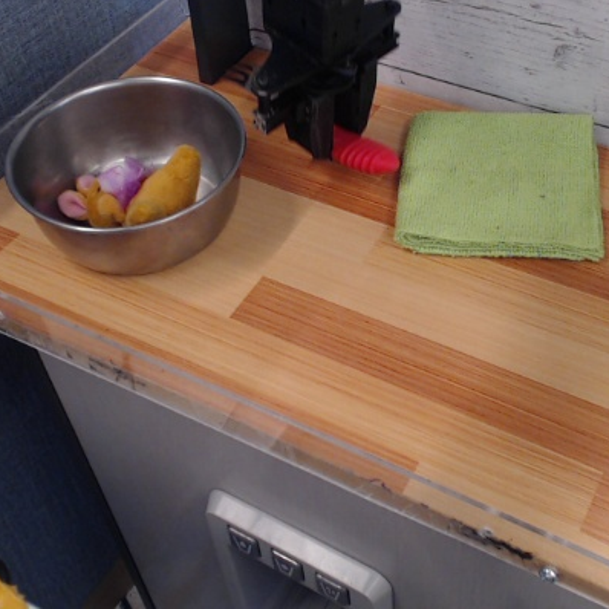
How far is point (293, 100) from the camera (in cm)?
46.8
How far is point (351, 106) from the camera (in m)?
0.512
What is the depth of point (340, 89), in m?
0.510
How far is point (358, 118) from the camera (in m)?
0.514
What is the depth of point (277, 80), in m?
0.450
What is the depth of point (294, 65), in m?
0.458
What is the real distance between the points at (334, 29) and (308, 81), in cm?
3.2
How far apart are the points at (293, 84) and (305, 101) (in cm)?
1.0
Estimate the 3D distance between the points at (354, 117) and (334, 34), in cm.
7.2
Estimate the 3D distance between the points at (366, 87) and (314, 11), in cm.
6.6
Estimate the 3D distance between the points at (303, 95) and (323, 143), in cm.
3.9
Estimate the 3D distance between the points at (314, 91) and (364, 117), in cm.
5.5
